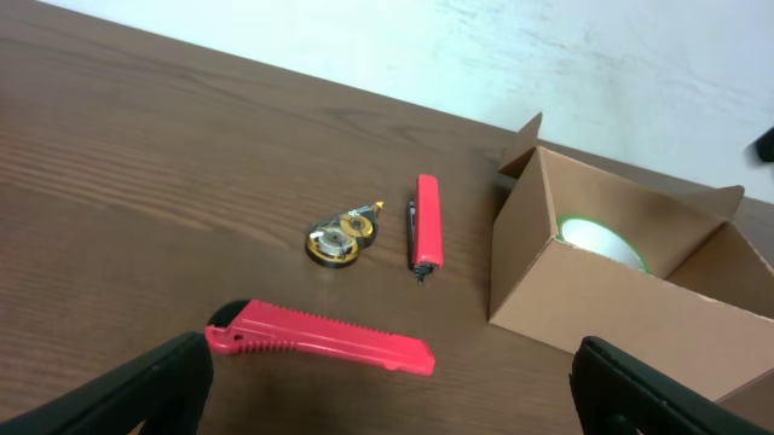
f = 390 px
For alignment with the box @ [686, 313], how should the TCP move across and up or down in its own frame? right: 19.1 cm; down: 9.3 cm
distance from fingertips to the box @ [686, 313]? 24.8 cm
